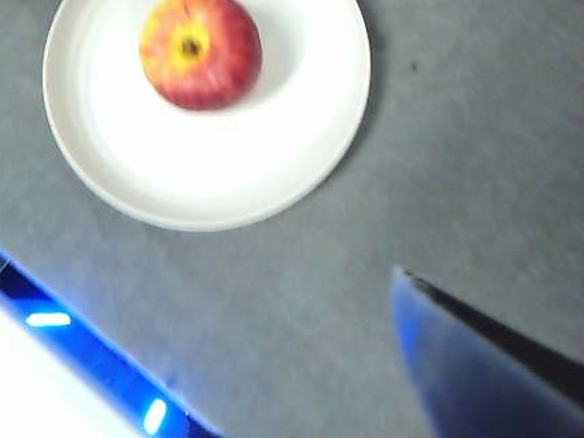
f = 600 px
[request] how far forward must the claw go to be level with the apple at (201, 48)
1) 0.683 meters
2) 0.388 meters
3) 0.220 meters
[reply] 3)
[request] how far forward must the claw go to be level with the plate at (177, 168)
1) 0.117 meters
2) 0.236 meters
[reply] 2)
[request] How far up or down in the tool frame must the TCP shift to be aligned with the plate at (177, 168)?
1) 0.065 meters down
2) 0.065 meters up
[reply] 1)
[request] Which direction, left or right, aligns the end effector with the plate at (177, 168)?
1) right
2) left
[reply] 2)
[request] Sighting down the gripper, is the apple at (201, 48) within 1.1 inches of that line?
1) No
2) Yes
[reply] 2)
